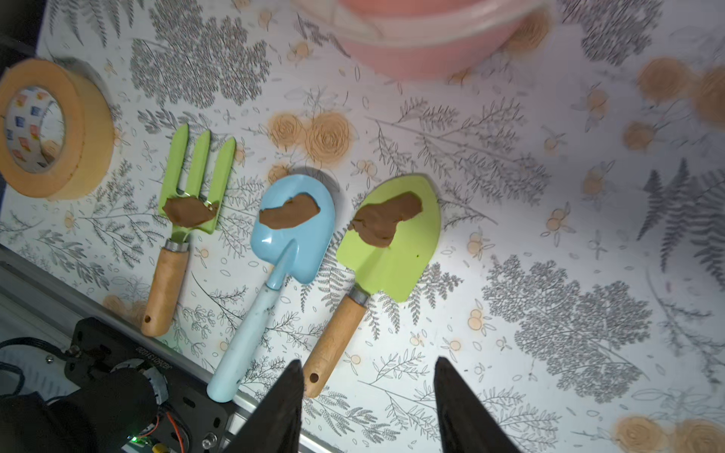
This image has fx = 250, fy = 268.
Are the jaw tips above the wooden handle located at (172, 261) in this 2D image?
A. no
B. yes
A
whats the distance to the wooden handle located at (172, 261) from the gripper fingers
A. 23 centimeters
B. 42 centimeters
A
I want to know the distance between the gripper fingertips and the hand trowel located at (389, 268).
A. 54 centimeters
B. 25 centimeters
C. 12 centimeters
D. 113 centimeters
C
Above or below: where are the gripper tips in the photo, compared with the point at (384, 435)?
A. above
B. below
A
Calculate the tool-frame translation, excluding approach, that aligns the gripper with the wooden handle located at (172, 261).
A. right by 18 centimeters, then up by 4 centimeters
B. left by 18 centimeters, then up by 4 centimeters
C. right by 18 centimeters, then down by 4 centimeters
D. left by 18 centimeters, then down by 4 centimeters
D
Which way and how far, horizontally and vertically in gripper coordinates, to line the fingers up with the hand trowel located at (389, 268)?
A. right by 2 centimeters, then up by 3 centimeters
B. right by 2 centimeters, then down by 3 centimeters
B
